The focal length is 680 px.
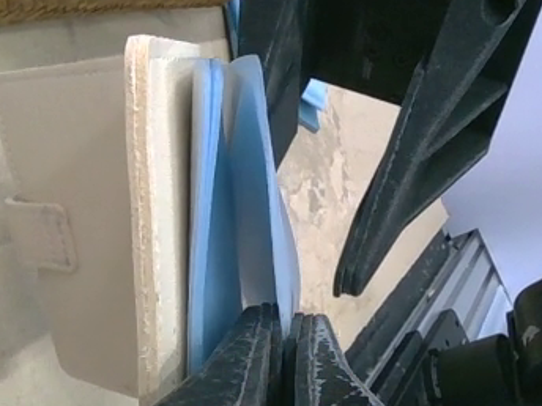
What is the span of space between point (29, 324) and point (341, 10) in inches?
6.45

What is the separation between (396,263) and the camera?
56.9 cm

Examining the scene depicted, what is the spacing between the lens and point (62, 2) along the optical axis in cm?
31.1

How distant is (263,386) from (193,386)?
1.0 centimetres

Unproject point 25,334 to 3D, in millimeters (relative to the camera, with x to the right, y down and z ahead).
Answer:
(-91, 49, 261)

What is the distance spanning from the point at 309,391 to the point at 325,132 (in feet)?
1.516

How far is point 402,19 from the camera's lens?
0.205 meters

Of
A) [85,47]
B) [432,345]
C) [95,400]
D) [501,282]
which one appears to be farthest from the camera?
[501,282]

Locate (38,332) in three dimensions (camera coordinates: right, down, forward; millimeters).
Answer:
(-88, 50, 266)

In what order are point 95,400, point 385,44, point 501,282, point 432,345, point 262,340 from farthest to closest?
1. point 501,282
2. point 432,345
3. point 95,400
4. point 385,44
5. point 262,340

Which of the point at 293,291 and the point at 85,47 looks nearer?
the point at 293,291

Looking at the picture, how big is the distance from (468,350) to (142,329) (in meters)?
0.422

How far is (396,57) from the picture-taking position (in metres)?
0.216

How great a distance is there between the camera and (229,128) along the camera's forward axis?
0.125m

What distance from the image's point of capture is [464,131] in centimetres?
21.1

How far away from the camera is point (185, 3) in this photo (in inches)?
16.32

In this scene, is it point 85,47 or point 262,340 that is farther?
point 85,47

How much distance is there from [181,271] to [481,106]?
4.52 inches

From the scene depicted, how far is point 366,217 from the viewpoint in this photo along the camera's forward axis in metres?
0.171

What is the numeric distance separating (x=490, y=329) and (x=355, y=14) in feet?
1.775

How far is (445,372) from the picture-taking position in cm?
49.5

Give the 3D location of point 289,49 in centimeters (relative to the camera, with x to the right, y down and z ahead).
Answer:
(0.5, -4.2, 18.9)

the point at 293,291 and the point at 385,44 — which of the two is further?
the point at 385,44
